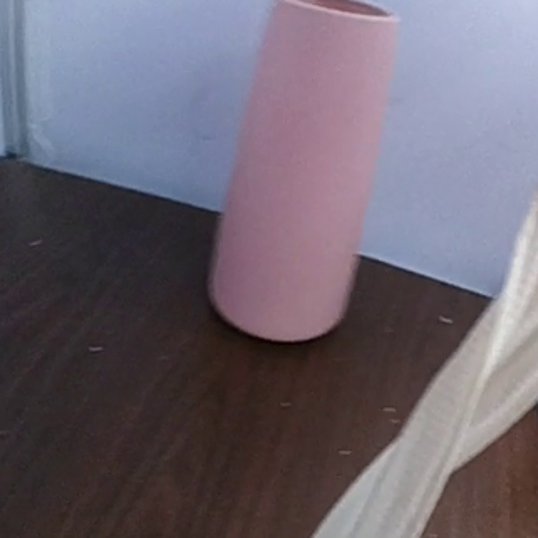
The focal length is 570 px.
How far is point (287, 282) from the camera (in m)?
0.436
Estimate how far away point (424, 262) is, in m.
0.664
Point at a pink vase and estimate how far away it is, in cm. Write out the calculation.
Position in the image: (292, 222)
Endpoints: (236, 154), (371, 181)
Apparent span = √((371 - 236)² + (181 - 154)²) = 138 px
Actual span ≈ 10.1 cm
Depth = focal length × actual span / apparent span = 570 × 10.1 / 138 = 41.7 cm
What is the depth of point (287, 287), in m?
0.439
